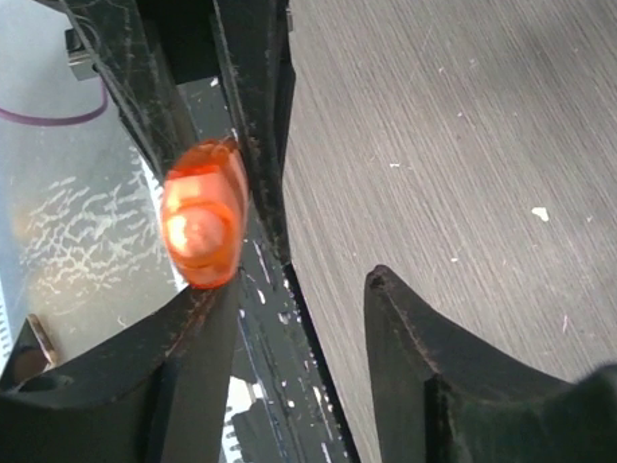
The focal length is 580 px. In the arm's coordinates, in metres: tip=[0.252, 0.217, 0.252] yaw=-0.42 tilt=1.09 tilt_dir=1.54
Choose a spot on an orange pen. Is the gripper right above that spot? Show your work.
Orange pen: at (207, 183)
Going straight down, the gripper lands at: (540, 265)
Offset right in the picture ≈ 0.018 m (measured in the arm's xy plane; from this camera angle, the point appears left of the landing spot)
Offset up in the picture ≈ 0.017 m
Picture right, in the arm's axes = (cos(yaw), sin(yaw)) = (cos(-0.42), sin(-0.42)) = (0.913, -0.408)
Picture up, in the arm's axes = (-sin(yaw), cos(yaw)) = (0.408, 0.913)
Move = offset right × picture right + offset up × picture up = 0.018 × (0.913, -0.408) + 0.017 × (0.408, 0.913) = (0.023, 0.008) m
Goal = tip + move = (0.252, 0.217) + (0.023, 0.008) = (0.275, 0.225) m
Distance to move = √(0.023² + 0.008²) = 0.024 m
Lined up (within 0.02 m)? 0.024 ≥ 0.02, so no
